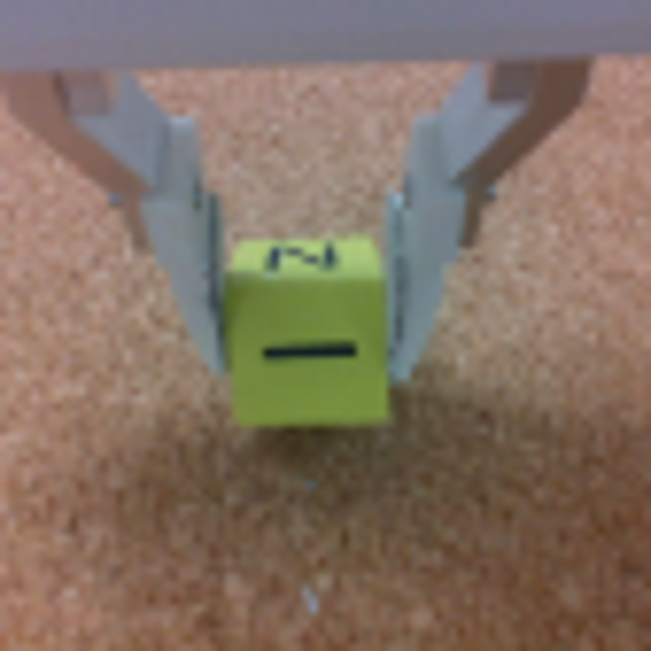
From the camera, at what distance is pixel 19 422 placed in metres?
0.200

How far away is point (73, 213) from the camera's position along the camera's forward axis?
0.260 metres

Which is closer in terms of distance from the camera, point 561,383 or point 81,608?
point 81,608

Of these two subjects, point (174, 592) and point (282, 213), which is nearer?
point (174, 592)

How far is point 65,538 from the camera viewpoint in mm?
178

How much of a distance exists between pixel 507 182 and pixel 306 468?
12.5 centimetres

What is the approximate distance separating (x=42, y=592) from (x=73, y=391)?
54 millimetres

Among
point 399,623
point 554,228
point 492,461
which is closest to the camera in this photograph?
point 399,623

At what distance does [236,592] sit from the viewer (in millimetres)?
168

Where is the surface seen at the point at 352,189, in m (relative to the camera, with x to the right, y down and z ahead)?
(0.006, -0.043, 0.257)

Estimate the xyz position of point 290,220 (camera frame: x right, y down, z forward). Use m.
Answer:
(-0.013, -0.032, 0.247)

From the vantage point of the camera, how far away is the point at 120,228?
252 millimetres

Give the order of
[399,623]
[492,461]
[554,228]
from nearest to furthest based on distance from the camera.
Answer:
[399,623], [492,461], [554,228]

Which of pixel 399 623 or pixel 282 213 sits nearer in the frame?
pixel 399 623

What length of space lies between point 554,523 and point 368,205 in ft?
0.379

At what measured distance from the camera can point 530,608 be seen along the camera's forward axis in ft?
0.533

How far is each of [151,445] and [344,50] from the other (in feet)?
0.432

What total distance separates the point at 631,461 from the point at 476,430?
1.37 inches

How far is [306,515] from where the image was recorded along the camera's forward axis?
180mm

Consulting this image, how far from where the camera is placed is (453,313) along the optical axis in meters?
0.221

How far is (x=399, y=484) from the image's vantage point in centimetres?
18.5

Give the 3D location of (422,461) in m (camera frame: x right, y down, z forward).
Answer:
(0.021, 0.031, 0.189)

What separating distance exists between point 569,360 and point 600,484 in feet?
0.120
